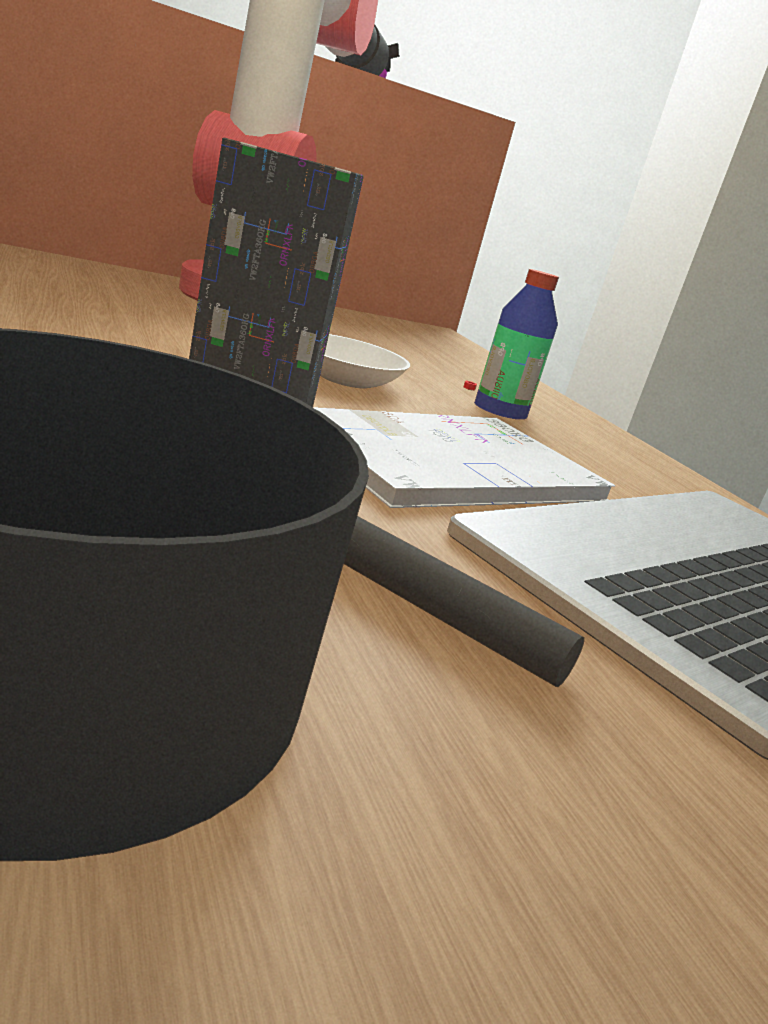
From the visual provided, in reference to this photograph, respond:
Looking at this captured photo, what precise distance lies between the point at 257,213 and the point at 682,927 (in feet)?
1.587

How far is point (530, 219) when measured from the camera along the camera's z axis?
270.8cm

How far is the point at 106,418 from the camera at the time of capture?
0.317 meters

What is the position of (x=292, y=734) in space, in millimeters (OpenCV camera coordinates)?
(-31, 74, 261)

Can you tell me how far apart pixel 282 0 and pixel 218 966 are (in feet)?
2.980

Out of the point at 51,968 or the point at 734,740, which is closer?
the point at 51,968

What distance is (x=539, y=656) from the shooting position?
328mm

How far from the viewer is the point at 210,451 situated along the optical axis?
0.321 m

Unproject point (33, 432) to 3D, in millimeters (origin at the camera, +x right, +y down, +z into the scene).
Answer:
(-139, -32, 308)

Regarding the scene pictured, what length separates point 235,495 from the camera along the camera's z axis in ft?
1.056

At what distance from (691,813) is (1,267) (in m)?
0.832

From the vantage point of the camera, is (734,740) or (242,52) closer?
(734,740)

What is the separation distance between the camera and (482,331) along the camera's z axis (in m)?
2.856

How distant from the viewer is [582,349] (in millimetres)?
1597

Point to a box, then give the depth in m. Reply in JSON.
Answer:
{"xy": [273, 266], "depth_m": 0.550}

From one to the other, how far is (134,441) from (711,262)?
4.282ft

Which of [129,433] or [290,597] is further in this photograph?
[129,433]

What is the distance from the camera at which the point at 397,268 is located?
1.136 m

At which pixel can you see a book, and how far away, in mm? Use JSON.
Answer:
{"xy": [462, 462], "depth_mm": 552}
